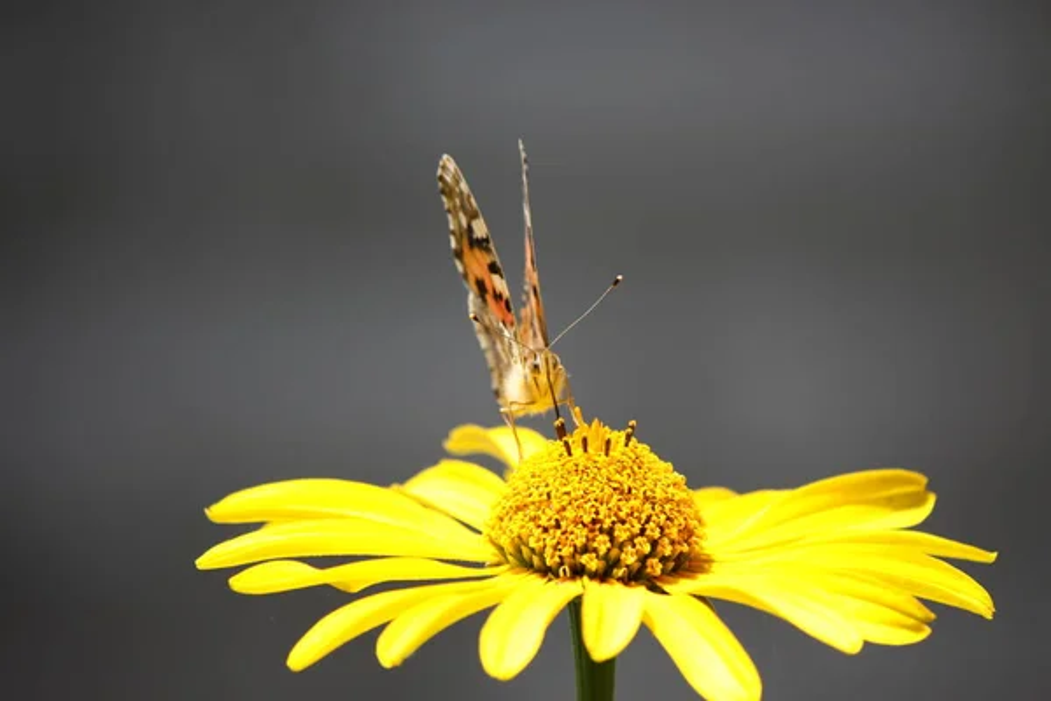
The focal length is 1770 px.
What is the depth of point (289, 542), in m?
0.155
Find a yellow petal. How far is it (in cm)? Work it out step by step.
Pixel: (344, 544)
Edges: (197, 561), (484, 540)
Span in the image = √((484 - 197)² + (561 - 540)²) = 288 px
Real span ≈ 2.6 cm
Distance from the camera = focal length · real span / span in the image = 1770 · 2.6 / 288 = 16.0 cm
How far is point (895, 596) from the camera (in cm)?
14.4
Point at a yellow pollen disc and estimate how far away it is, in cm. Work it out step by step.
Pixel: (598, 510)
Edges: (494, 505), (699, 517)
Span in the image = √((699 - 494)² + (517 - 505)²) = 205 px
Real span ≈ 1.9 cm
Distance from the camera = focal length · real span / span in the image = 1770 · 1.9 / 205 = 16.4 cm
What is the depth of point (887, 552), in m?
0.155
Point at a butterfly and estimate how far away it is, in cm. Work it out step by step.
Pixel: (494, 309)
Edges: (449, 158), (540, 410)
Span in the image = √((540 - 449)² + (410 - 158)²) = 268 px
Real span ≈ 2.6 cm
Distance from the camera = focal length · real span / span in the image = 1770 · 2.6 / 268 = 17.2 cm
